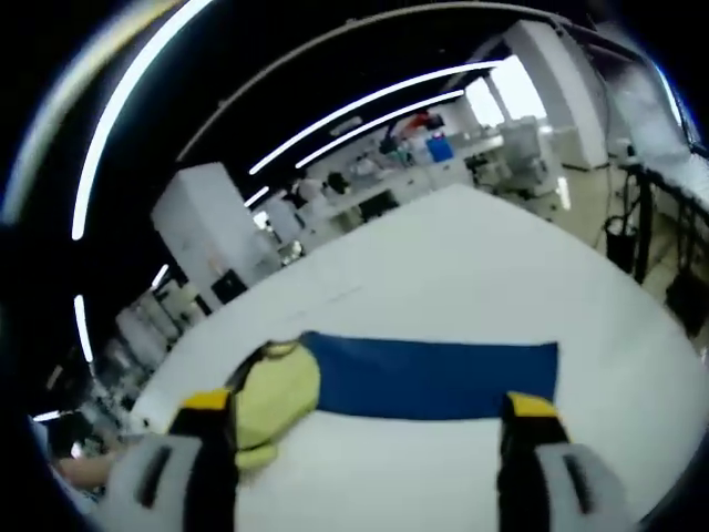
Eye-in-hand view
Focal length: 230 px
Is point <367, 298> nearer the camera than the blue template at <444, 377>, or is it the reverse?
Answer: the blue template at <444, 377>
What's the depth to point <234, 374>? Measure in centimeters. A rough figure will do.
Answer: 47 centimetres
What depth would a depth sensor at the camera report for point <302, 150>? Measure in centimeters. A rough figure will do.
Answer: 565 centimetres
